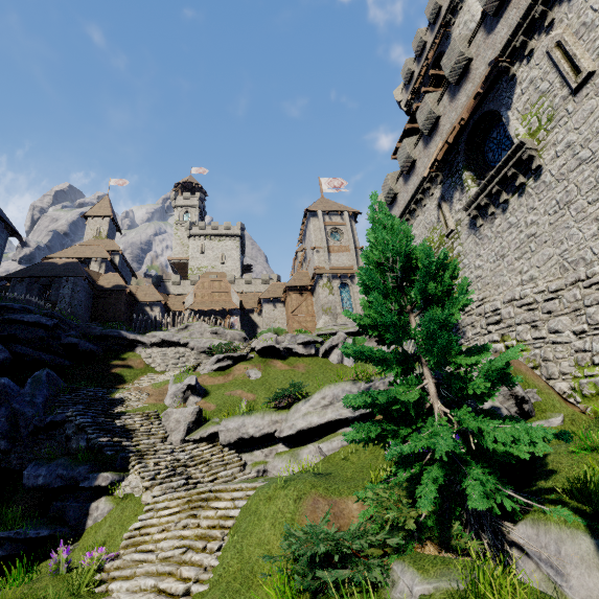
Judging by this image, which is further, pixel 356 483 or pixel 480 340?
pixel 480 340

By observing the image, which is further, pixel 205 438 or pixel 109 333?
pixel 109 333

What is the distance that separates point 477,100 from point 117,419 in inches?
906

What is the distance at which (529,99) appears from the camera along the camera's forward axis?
13.4 meters

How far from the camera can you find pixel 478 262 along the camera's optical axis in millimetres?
16548

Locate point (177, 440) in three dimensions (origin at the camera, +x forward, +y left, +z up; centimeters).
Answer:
(1555, 562, -654)

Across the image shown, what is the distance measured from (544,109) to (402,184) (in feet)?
35.8

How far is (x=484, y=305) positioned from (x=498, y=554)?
39.8 ft

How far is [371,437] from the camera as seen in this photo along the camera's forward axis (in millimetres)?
6115

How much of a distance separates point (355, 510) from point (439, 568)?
303 centimetres

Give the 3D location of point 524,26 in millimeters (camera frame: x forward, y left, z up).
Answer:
(13218, -8980, 10861)

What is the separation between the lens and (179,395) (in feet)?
63.1

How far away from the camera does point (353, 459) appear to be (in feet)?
34.1

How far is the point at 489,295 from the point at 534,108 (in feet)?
25.7

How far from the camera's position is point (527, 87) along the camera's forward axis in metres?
13.5

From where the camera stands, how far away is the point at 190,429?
630 inches

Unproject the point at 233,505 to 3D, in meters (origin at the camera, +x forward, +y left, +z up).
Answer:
(9.22, 1.81, -5.71)

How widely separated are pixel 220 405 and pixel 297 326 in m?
20.0

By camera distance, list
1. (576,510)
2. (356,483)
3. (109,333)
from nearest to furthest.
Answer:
(576,510) < (356,483) < (109,333)

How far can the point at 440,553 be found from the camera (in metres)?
5.26

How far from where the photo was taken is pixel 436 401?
22.7 ft

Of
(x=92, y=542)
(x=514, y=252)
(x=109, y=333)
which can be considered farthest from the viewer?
(x=109, y=333)
